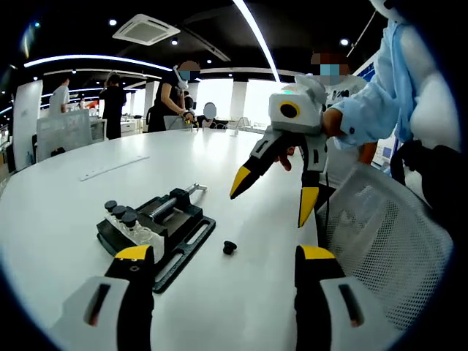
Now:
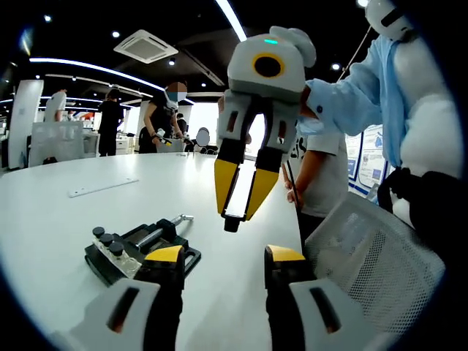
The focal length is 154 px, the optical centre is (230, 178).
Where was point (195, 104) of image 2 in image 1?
[202, 81]
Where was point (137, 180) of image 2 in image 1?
[148, 157]
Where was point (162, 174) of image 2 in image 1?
[173, 149]
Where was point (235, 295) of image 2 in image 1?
[251, 263]
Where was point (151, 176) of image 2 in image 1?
[162, 152]
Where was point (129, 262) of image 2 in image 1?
[142, 233]
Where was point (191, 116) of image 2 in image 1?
[198, 93]
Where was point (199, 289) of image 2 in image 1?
[215, 258]
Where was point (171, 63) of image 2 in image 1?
[174, 42]
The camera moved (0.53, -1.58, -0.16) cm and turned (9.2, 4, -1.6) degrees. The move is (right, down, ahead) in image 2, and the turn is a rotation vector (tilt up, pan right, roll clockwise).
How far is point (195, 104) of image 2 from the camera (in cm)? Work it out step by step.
Same point in image 1: (202, 81)
Lens distortion: too large to triangulate
Depth by eye ~ 566.7 cm
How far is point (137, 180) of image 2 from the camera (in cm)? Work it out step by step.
Same point in image 1: (148, 157)
Lens distortion: too large to triangulate
Depth by eye ~ 51.6 cm
